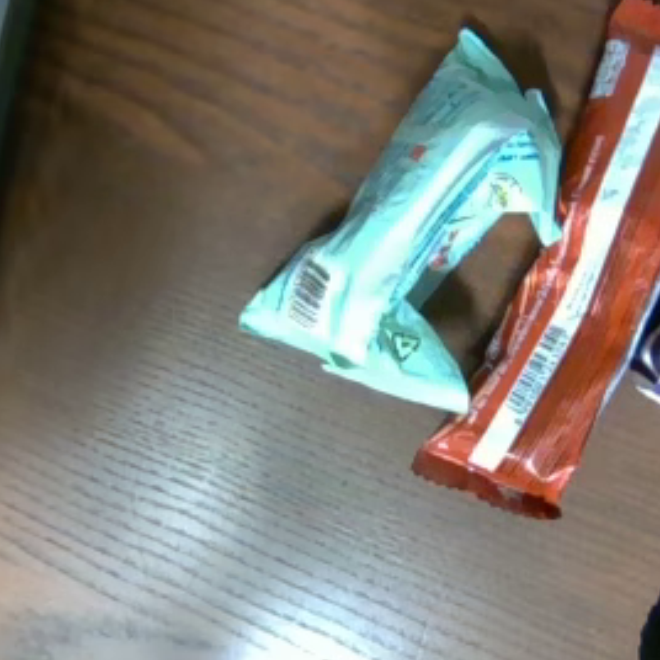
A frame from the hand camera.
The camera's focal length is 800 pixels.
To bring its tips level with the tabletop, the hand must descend 8.2 in.
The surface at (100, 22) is 0.0 in above the tabletop.
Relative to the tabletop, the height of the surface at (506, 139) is 1.8 in.
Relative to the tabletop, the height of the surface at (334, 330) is 1.6 in.
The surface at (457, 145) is 1.8 in above the tabletop.
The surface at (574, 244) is 1.1 in above the tabletop.
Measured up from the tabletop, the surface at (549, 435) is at 1.3 in.
